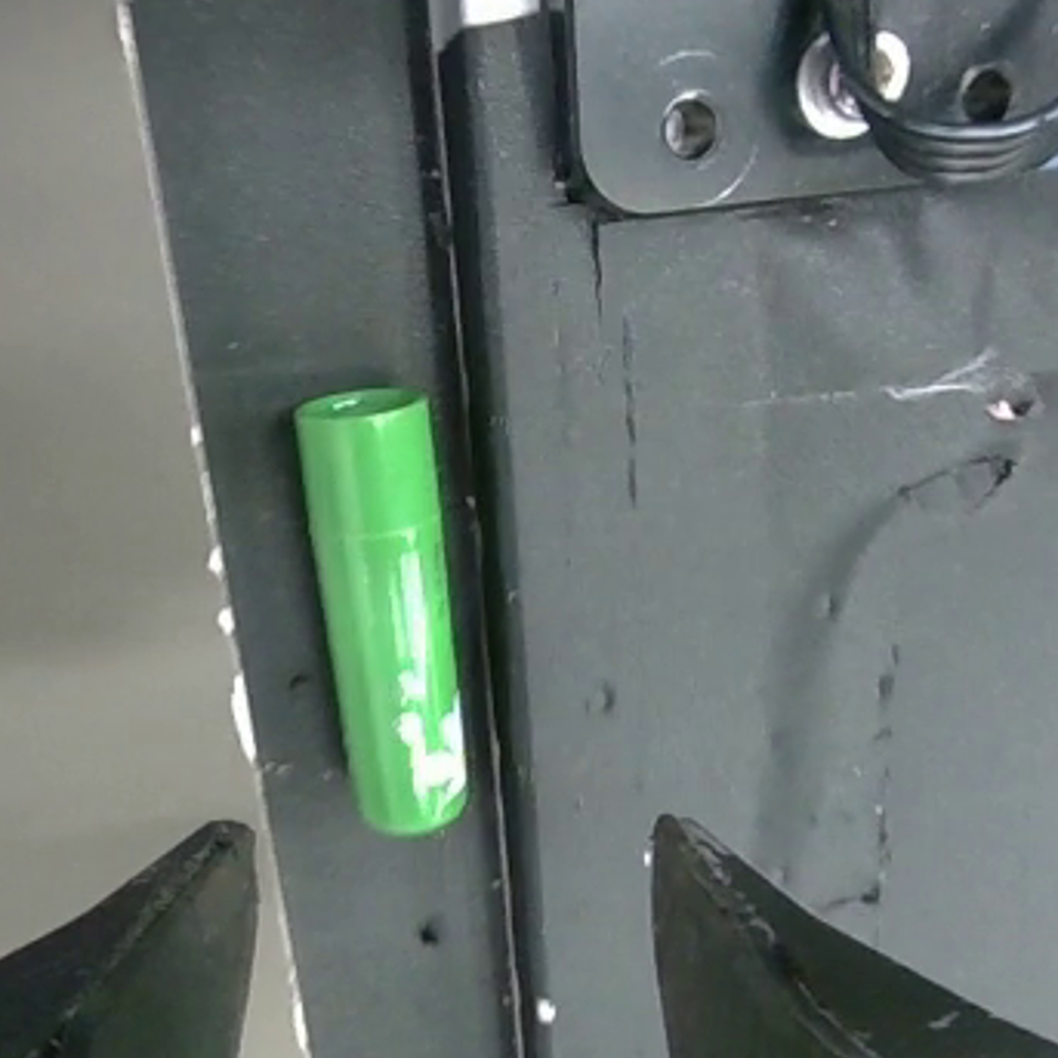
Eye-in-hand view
Input: Report the depth value at the black strip near <319, 202>.
(1) 8 cm
(2) 16 cm
Output: (2)
Input: How wide do my fingers need to spread to hold the small bright green plastic tube near <390, 609> in centimeters? A rough figure will do.
Output: 2 cm
Input: Measure longest side of the small bright green plastic tube near <390, 609>.
(1) 3 cm
(2) 7 cm
(3) 1 cm
Output: (2)
